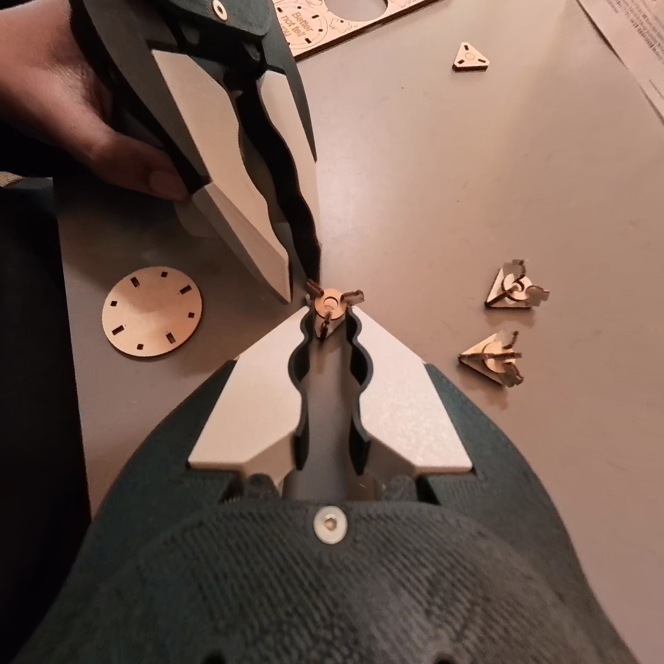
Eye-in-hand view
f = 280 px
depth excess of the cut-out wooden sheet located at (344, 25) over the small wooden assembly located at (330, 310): 73 millimeters
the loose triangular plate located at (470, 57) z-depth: 222 millimeters
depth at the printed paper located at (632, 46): 229 millimeters
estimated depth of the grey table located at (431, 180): 194 millimeters
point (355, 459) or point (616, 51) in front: point (355, 459)
